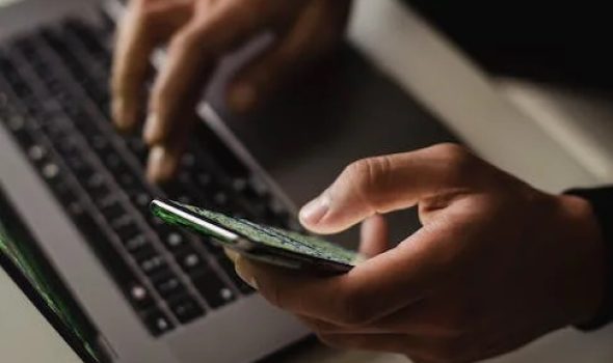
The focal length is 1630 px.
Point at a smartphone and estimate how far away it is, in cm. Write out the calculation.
Location: (259, 240)
Endpoints: (151, 208), (358, 262)
Span in pixels = sqrt((358 - 151)^2 + (262 - 208)^2) = 214 px
Actual span: about 8.5 cm
Depth = focal length * actual span / span in pixels = 1630 * 8.5 / 214 = 64.7 cm
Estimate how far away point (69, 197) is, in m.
0.87
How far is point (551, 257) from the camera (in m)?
0.79
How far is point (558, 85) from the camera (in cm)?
97.0
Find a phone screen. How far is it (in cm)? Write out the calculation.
Location: (265, 235)
Endpoints: (153, 206), (361, 258)
Span in pixels = sqrt((361 - 153)^2 + (258 - 206)^2) = 214 px
Actual span: about 9.0 cm
Depth = focal length * actual span / span in pixels = 1630 * 9.0 / 214 = 68.6 cm
